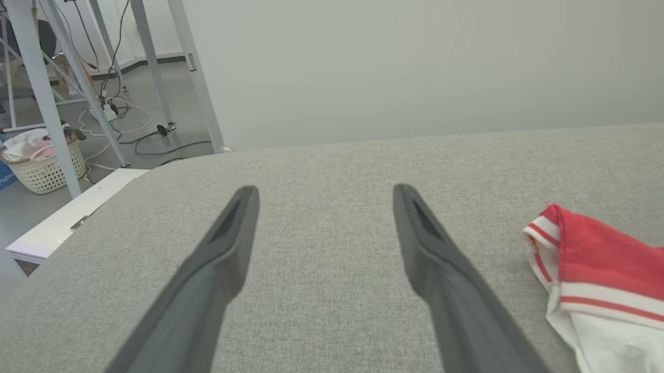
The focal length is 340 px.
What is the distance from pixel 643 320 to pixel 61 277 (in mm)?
447

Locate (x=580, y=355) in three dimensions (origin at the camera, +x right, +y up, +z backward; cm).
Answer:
(14.0, -9.6, -19.8)

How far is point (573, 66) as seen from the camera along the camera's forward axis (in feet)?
1.908

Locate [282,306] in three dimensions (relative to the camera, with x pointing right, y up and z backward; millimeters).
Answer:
(-36, -87, -249)

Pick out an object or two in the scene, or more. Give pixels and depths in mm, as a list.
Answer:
- garment [653,310]: 195 mm
- basket [40,166]: 1111 mm

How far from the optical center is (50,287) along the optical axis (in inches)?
11.75

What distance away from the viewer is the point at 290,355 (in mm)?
220

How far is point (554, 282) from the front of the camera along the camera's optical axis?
0.767 ft

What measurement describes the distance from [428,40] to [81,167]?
1318mm

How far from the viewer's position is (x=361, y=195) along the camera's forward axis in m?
0.344

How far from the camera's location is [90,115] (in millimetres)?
1864

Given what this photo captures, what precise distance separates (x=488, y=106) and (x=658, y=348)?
525mm

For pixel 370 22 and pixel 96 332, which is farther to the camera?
pixel 370 22

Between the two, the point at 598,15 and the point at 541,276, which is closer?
the point at 541,276

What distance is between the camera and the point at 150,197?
40.5cm

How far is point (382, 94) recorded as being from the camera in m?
0.648

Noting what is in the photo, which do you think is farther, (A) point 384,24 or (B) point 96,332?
(A) point 384,24
